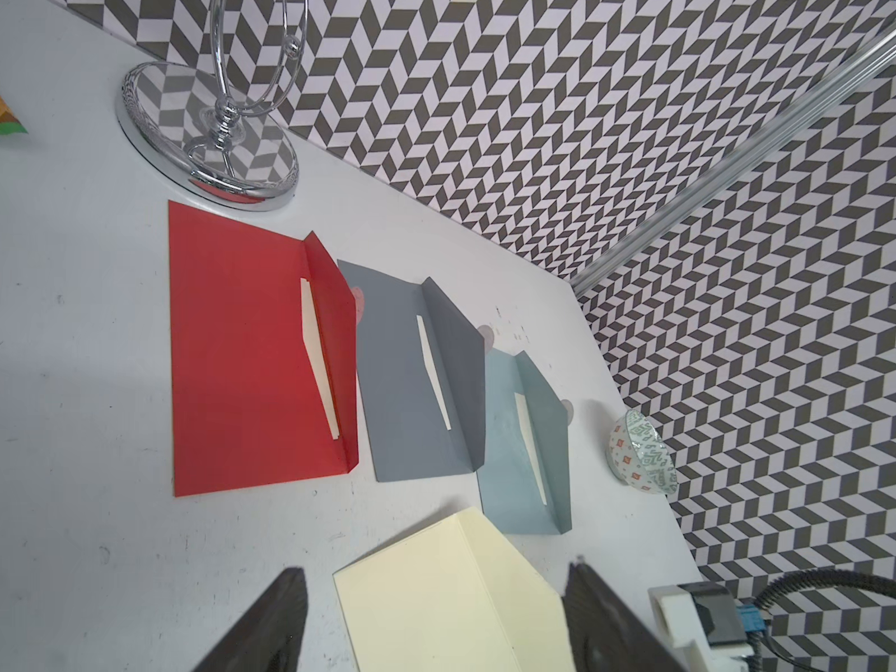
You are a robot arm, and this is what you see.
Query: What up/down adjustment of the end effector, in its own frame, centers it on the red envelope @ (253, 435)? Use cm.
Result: Shift 7.7 cm down.
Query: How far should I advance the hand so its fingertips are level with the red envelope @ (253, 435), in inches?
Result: 6.0 in in the pointing direction.
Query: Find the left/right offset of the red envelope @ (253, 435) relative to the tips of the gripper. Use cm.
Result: 11.8 cm to the left.
